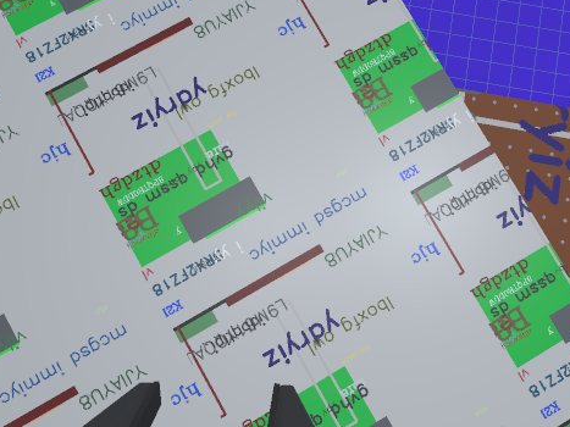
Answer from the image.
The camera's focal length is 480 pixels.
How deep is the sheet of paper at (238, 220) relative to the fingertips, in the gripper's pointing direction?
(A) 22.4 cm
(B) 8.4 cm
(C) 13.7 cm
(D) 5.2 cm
(B) 8.4 cm
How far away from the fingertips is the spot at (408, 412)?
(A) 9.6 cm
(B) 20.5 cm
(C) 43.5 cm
(A) 9.6 cm
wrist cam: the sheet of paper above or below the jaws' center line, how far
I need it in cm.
0.9 cm up
